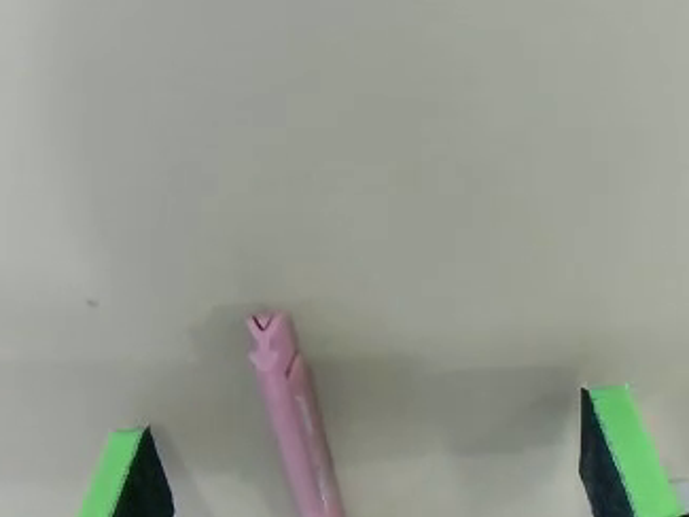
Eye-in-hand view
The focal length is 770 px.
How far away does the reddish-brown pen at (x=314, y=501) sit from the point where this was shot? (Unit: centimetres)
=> about 16.2 centimetres
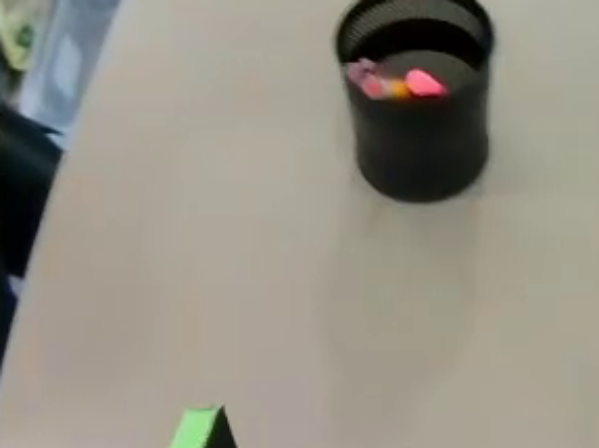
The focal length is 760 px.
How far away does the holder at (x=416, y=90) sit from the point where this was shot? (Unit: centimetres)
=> about 34.5 centimetres
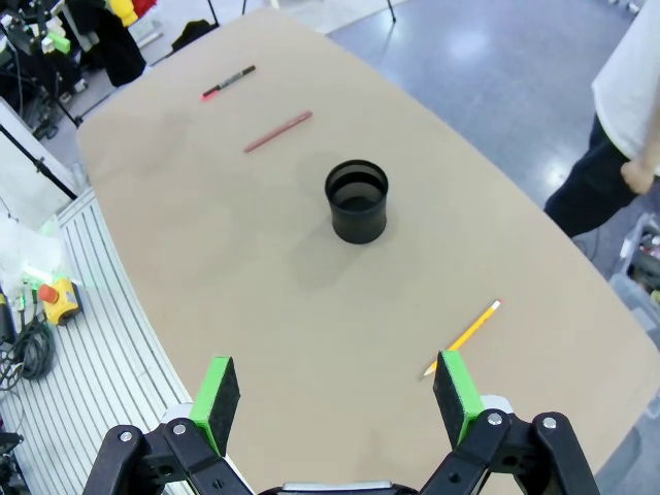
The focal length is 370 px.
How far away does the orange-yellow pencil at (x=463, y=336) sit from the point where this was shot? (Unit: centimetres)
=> about 47.9 centimetres
